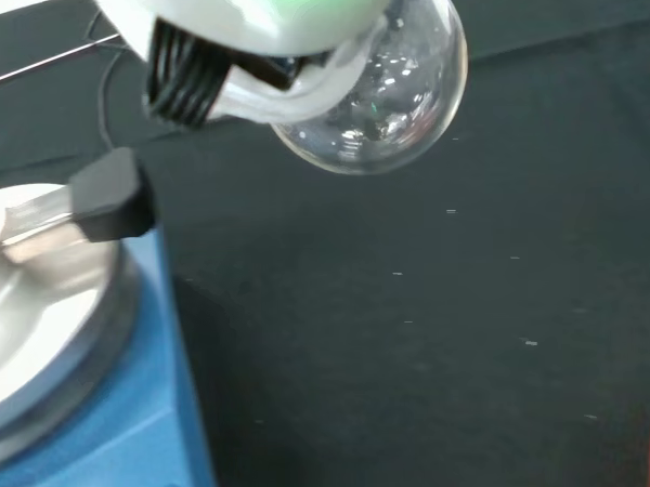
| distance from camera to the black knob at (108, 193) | 26.3 cm |
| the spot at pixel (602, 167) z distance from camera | 38.4 cm |
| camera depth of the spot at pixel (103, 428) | 25.7 cm |
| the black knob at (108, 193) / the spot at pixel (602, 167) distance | 27.4 cm |
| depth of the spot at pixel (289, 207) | 42.0 cm |
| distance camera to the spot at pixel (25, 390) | 24.1 cm |
